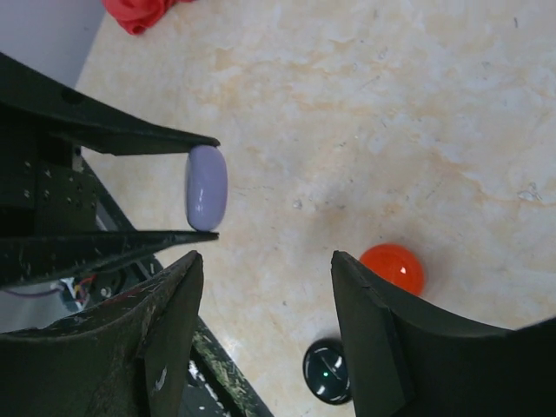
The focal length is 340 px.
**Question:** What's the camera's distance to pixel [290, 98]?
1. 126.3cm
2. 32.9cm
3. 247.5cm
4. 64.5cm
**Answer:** 2.

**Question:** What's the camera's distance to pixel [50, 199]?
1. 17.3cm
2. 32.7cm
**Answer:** 1.

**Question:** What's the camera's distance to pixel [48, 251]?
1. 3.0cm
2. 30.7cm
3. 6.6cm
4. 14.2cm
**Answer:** 4.

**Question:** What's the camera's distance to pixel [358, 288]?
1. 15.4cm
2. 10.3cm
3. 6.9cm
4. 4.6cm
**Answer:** 2.

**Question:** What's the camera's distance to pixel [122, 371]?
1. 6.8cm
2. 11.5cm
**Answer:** 1.

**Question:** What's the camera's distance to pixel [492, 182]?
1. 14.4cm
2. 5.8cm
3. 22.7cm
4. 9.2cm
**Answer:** 3.

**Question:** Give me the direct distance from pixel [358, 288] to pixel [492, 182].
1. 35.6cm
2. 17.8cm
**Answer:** 2.

